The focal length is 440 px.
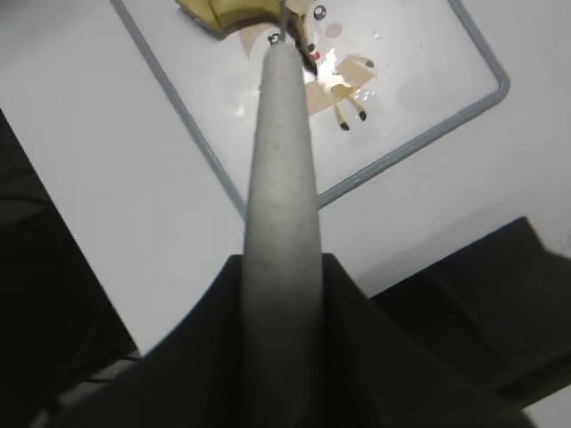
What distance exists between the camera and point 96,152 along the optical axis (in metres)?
0.364

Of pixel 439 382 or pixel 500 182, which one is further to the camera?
pixel 500 182

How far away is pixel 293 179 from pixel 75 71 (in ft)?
1.069

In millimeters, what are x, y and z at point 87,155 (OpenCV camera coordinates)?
(-165, -35, 365)

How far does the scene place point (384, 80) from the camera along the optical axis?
328 mm

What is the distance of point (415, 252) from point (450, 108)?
0.366 feet

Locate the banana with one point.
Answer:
[223,12]

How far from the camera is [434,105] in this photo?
1.068 ft

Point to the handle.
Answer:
(284, 160)

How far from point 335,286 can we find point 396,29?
0.278 meters

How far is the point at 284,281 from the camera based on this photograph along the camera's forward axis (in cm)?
9.3

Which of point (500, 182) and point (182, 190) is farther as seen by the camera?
point (182, 190)

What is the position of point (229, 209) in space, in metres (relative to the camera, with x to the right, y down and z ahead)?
(-0.047, 0.010, 0.354)

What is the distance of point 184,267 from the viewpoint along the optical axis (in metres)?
0.363

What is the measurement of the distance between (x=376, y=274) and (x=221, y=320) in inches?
10.88

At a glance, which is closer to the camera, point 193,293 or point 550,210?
point 550,210

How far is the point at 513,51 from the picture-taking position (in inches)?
12.61

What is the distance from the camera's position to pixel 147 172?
0.360 meters

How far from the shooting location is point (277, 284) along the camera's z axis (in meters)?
0.093
